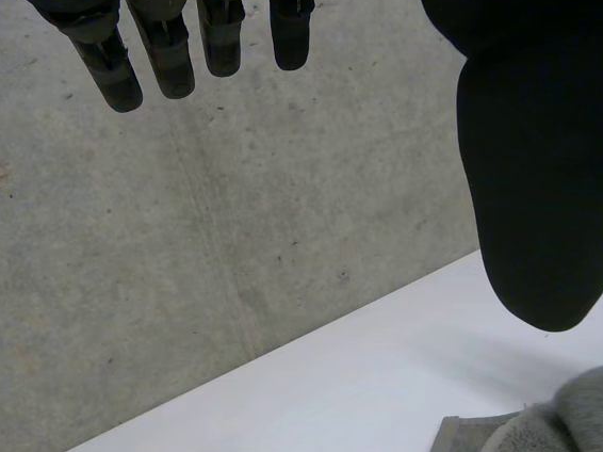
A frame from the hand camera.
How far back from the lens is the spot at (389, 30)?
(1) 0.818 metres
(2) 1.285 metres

(1) 0.818 metres

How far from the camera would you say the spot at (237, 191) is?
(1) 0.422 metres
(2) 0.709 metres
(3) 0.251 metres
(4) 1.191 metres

(2) 0.709 metres

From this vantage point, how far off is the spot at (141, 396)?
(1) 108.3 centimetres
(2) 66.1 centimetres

(2) 66.1 centimetres

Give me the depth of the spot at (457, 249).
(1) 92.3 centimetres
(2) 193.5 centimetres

(1) 92.3 centimetres

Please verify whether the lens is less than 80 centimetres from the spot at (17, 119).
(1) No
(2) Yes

(2) Yes

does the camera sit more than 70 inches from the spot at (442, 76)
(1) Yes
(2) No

(2) No

